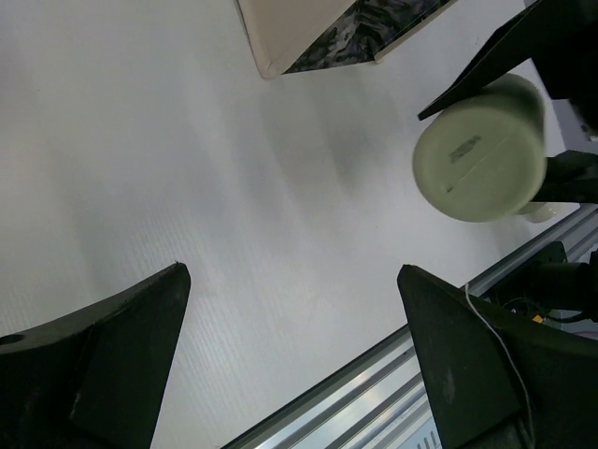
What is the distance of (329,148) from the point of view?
353 mm

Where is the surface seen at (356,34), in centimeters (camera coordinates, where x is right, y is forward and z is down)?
(5.5, 35.8, -19.2)

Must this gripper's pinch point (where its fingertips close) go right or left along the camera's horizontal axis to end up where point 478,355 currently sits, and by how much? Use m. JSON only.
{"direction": "right", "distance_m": 0.044}

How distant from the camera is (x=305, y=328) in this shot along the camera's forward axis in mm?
319

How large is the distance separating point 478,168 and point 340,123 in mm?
186

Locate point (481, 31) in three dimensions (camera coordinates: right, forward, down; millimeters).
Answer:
(261, 518, -282)

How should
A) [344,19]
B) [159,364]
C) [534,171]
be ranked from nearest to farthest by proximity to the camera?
[159,364] → [534,171] → [344,19]

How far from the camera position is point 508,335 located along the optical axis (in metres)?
0.077

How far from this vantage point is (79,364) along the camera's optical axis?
75 millimetres

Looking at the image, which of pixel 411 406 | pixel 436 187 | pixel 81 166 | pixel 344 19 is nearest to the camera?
pixel 436 187

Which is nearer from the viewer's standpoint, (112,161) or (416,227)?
(112,161)

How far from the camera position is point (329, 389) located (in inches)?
12.78

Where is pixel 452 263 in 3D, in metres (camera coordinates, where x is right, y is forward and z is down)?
(0.180, 0.430, 0.042)

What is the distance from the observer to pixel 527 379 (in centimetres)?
6.8

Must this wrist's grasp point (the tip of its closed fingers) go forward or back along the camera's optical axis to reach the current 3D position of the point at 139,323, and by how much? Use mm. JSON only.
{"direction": "back", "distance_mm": 47}

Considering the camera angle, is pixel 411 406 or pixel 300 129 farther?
pixel 411 406

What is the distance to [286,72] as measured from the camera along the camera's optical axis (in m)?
0.336

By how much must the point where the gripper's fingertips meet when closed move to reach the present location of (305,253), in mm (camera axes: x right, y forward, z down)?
(6, 178, 3)

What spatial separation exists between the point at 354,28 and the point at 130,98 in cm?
21.7

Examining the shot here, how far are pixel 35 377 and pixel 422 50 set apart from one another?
0.493 meters

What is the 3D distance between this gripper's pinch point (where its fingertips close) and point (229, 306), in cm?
15.3

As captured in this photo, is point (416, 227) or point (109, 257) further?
point (416, 227)

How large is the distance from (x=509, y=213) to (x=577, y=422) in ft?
0.556

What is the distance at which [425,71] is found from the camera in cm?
44.2

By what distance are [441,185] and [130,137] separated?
21.6 centimetres

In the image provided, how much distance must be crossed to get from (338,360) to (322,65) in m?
0.281

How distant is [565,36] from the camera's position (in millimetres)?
168
